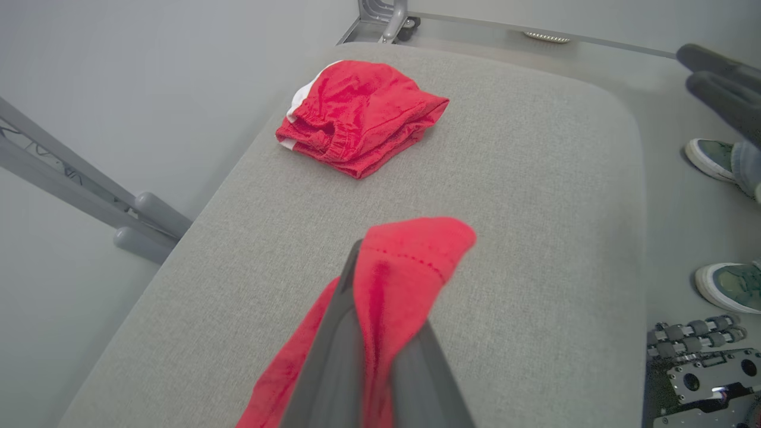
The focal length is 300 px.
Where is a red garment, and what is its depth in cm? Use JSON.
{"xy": [360, 115], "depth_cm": 35.1}
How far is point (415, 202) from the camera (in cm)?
32.4
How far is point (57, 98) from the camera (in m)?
0.381
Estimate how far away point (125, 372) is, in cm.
27.9
